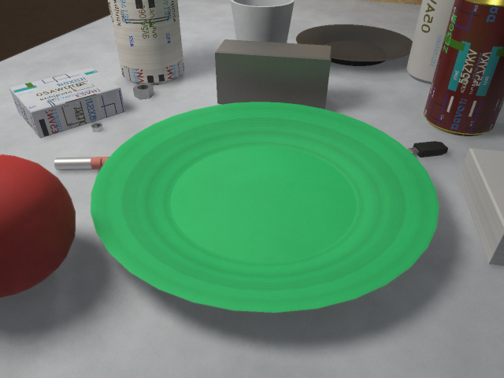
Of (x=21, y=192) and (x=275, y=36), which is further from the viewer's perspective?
(x=275, y=36)

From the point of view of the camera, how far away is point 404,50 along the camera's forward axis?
0.55 m

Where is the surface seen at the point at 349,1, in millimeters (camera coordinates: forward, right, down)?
(823, 194, -373)

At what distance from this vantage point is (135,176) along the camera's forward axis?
31.7 cm

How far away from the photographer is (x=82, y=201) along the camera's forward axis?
316 mm

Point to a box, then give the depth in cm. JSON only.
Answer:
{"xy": [67, 101], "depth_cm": 39.2}

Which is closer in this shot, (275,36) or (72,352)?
(72,352)

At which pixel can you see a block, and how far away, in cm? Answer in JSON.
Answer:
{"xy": [272, 72], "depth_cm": 41.8}

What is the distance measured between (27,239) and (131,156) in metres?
0.13

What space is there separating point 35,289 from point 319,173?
0.717 feet

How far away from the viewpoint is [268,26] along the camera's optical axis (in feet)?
1.52

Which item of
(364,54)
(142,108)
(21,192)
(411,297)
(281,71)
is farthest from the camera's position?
(364,54)

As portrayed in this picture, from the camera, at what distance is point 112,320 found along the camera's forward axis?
23.1 cm

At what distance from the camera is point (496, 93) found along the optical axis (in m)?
0.37

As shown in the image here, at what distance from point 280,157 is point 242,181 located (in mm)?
48

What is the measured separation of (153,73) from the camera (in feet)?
1.56

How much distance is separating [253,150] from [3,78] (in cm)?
35.1

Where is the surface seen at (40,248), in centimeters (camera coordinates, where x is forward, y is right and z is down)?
(21.7, -11.1, 3.1)

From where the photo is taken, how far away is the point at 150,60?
467 mm
